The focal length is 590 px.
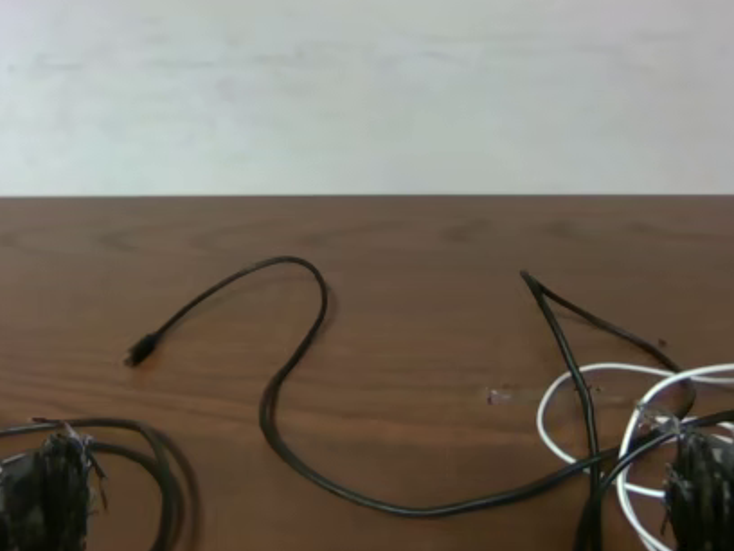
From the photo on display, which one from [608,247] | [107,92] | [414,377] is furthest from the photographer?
[107,92]

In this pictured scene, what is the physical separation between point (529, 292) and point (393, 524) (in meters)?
0.228

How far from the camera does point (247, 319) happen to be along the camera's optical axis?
431 millimetres

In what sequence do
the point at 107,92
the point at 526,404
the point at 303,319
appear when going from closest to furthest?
the point at 526,404 < the point at 303,319 < the point at 107,92

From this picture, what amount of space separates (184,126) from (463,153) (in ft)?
0.930

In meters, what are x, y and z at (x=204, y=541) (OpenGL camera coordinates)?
(-0.077, -0.125, -0.273)

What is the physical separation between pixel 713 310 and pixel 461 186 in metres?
0.262

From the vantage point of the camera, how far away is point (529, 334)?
1.312 ft

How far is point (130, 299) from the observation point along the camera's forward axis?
46.1 centimetres

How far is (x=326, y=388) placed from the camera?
1.188ft

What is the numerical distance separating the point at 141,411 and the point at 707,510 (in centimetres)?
33.2

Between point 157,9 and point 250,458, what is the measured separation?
435mm

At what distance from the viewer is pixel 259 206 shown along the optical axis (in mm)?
606

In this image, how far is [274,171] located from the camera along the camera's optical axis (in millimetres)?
609

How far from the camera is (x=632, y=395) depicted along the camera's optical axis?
343 mm

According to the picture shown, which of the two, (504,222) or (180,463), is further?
(504,222)

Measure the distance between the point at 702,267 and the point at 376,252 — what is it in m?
0.263

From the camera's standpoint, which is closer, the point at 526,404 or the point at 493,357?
the point at 526,404

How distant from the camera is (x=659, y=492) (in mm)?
281

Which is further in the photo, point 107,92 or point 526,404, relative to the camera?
point 107,92

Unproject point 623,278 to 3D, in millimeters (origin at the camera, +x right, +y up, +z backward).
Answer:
(199, -2, -453)

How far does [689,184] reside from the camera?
0.567 m

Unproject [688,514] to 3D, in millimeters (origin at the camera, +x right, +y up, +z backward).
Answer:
(48, -35, -86)
